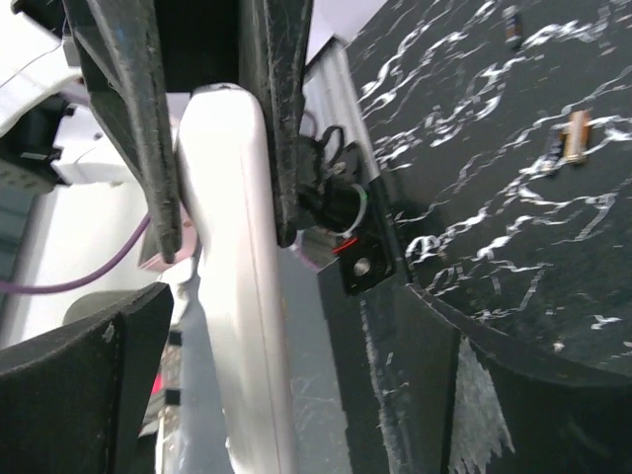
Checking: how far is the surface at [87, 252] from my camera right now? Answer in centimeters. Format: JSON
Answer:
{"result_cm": 213.9}
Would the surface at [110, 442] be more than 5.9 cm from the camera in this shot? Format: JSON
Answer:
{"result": true}
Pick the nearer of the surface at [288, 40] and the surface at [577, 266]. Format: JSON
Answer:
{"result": "surface at [288, 40]"}
